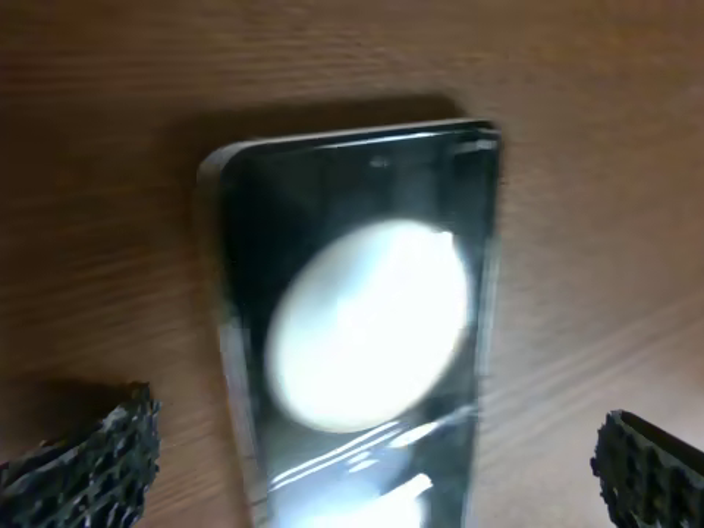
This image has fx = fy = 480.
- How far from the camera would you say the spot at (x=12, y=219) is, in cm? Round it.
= 8
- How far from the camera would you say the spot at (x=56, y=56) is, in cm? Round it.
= 7
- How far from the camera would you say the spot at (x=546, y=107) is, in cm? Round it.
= 13
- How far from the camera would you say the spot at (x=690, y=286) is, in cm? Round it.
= 21
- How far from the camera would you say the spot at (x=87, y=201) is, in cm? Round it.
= 8
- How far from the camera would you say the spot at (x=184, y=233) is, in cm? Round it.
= 9
